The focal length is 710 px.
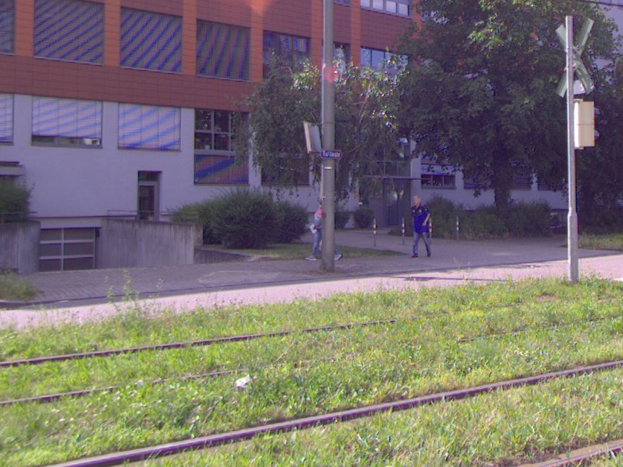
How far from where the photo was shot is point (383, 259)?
17452mm

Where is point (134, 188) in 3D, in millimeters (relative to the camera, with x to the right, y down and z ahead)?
(-8012, -2089, 34227)

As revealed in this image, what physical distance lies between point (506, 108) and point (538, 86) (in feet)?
5.95

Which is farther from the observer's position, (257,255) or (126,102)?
(126,102)

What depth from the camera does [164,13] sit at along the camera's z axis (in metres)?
34.5

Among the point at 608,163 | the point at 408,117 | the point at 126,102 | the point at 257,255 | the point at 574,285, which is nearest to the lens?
the point at 574,285

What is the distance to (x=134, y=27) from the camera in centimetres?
3376

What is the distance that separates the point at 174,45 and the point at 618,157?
71.1 feet

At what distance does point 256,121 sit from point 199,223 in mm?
7061

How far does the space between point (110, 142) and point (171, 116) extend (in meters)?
3.10

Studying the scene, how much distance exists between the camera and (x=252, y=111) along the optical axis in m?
19.3

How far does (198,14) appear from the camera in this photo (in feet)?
116

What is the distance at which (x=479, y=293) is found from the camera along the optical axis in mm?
10128

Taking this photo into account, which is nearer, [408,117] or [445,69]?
[408,117]

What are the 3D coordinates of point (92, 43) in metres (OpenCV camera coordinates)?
(-9.67, -8.25, 32.85)

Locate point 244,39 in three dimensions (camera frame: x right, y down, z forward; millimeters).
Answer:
(-3363, -9577, 36610)

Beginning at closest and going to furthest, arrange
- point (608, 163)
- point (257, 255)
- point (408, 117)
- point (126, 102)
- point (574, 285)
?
point (574, 285) < point (257, 255) < point (408, 117) < point (608, 163) < point (126, 102)

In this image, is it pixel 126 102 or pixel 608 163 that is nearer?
pixel 608 163

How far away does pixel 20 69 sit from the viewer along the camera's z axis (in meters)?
31.3

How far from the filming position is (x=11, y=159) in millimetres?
31728

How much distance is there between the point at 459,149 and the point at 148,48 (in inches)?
603

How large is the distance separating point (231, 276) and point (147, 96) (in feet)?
68.9

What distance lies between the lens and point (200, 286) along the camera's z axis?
13.5 m
